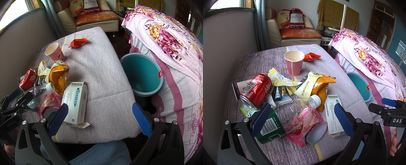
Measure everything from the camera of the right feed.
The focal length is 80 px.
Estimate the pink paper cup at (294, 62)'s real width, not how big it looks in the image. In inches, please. About 2.5 inches.
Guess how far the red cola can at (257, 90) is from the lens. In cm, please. About 17.2 centimeters.
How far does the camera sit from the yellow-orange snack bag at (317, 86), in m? About 0.197 meters.
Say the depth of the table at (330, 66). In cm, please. About 37.8 centimeters.
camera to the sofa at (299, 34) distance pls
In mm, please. About 1000 millimeters.
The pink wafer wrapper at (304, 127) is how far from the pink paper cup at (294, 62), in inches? About 7.6 inches.
